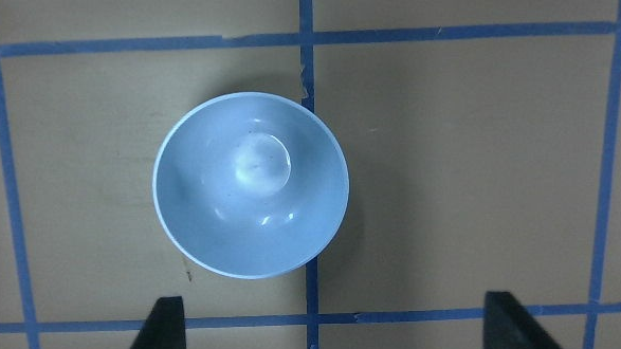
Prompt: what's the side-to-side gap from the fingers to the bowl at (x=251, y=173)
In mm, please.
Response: 46 millimeters left

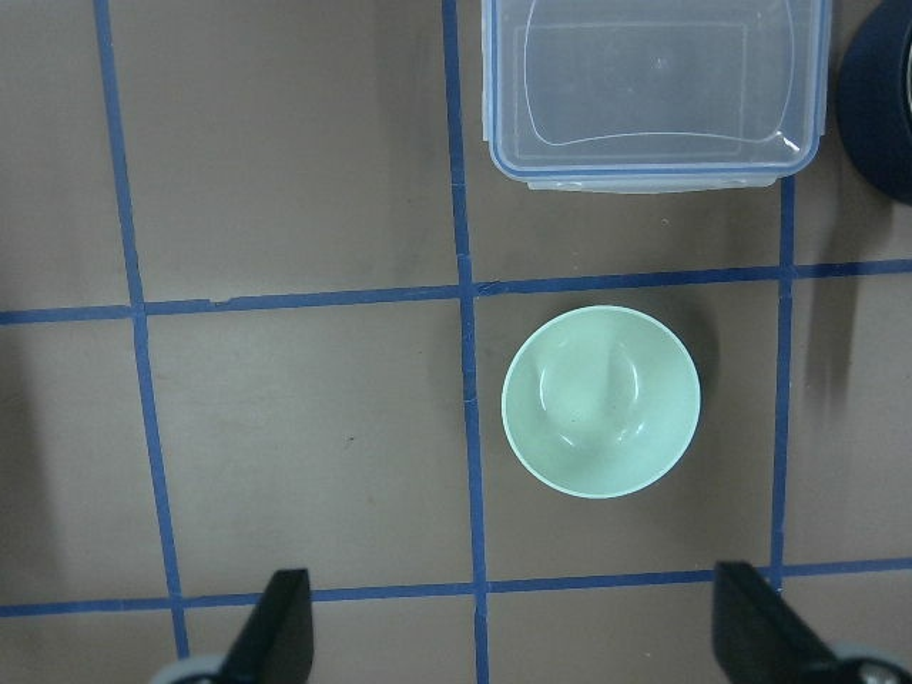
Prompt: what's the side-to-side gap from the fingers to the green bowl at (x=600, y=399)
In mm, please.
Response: 94 millimeters right

